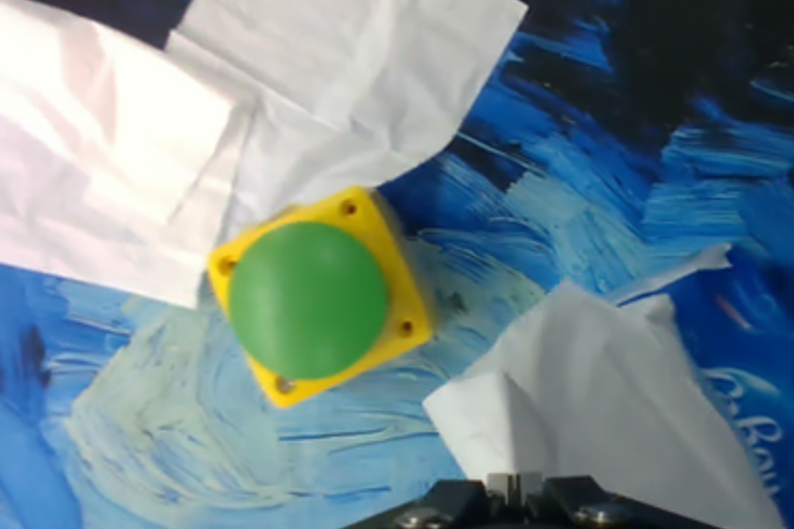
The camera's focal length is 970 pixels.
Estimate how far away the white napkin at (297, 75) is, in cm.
45.4
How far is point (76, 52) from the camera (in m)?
0.453
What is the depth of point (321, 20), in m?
0.455
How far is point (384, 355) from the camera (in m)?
0.387
